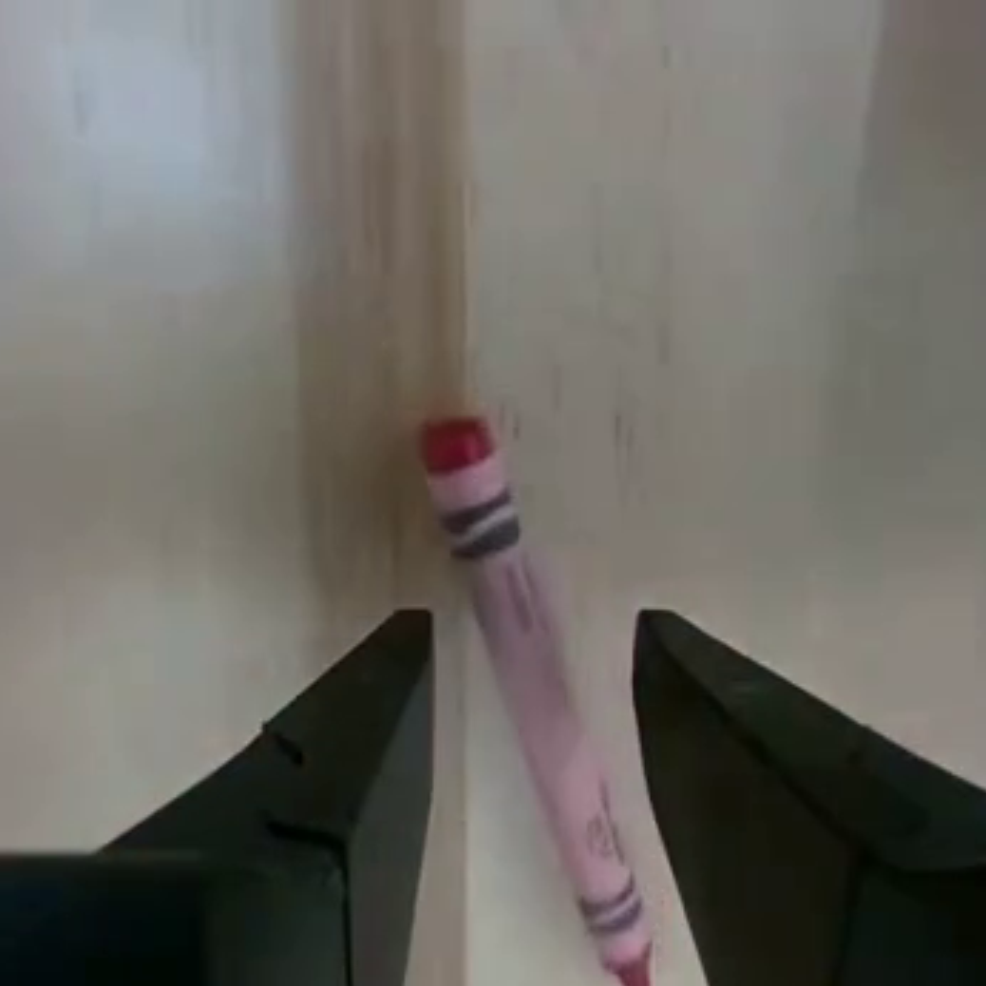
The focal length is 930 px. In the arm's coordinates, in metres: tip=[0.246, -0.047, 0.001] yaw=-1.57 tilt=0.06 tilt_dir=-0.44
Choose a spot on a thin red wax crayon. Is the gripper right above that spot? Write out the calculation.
Thin red wax crayon: pixel (534, 699)
Spot straight below the gripper: (549, 630)
Gap right in the image ≈ -0.001 m
Gap up in the image ≈ -0.010 m
Image right, in the arm's axes = (cos(yaw), sin(yaw)) = (cos(-1.57), sin(-1.57)) = (0.001, -1.000)
Image up, in the arm's axes = (-sin(yaw), cos(yaw)) = (1.000, 0.001)
Move = gap right · image right + gap up · image up = -0.001 · (0.001, -1.000) + (-0.010) · (1.000, 0.001) = (-0.010, 0.001) m
Target = tip + move = (0.246, -0.047) + (-0.010, 0.001) = (0.236, -0.046) m
Length of the move = √((-0.010)² + 0.001²) = 0.010 m
Lined up (within 0.02 m)? 0.010 < 0.02, so yes
